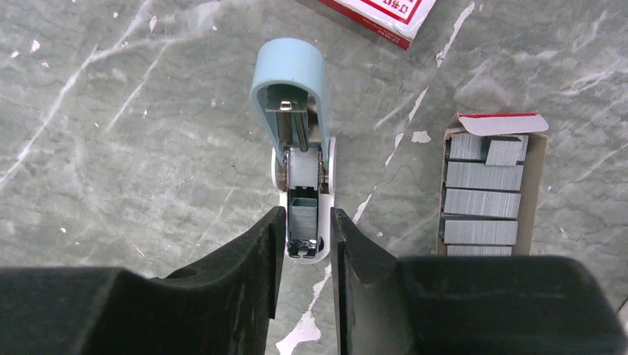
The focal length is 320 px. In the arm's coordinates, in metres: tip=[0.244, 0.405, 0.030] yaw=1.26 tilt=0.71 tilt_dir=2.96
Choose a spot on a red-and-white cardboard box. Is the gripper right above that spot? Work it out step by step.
Red-and-white cardboard box: pixel (393, 18)
Where the gripper would land: (308, 215)
Gap right in the image ~ 0.038 m
Gap up in the image ~ 0.086 m
Image right, in the arm's axes = (cos(yaw), sin(yaw)) = (cos(1.26), sin(1.26)) = (0.306, 0.952)
Image up, in the arm's axes = (-sin(yaw), cos(yaw)) = (-0.952, 0.306)
Move = gap right * image right + gap up * image up = 0.038 * (0.306, 0.952) + 0.086 * (-0.952, 0.306) = (-0.070, 0.062) m
New position = tip + move = (0.244, 0.405) + (-0.070, 0.062) = (0.174, 0.467) m
Distance to move = sqrt((-0.070)**2 + 0.062**2) = 0.094 m
Lined up (within 0.02 m)? 0.094 >= 0.02, so no
